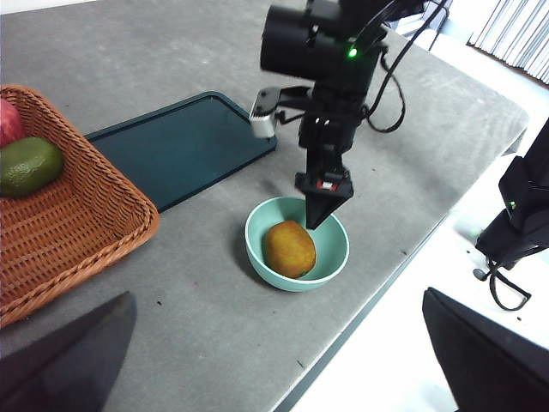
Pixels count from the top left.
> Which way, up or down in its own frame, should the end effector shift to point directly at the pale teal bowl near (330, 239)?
down
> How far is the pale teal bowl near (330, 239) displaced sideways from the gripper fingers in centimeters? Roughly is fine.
right 6
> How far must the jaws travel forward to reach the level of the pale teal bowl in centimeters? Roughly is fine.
32
